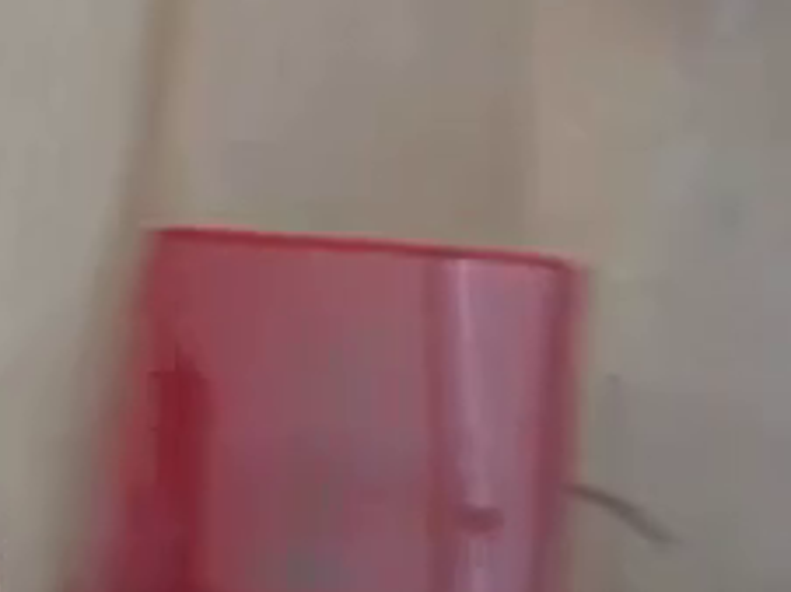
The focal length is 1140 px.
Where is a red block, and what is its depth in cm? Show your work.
Location: (316, 534)
Endpoints: (104, 507), (553, 561)
Apparent size = √((553 − 104)² + (561 − 507)²) = 452 px
Actual size ≈ 3.8 cm
Depth = focal length × actual size ÷ apparent size = 1140 × 3.8 ÷ 452 = 9.6 cm
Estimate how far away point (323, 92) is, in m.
0.145
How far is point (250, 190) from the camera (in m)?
0.141
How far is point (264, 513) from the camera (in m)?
0.097
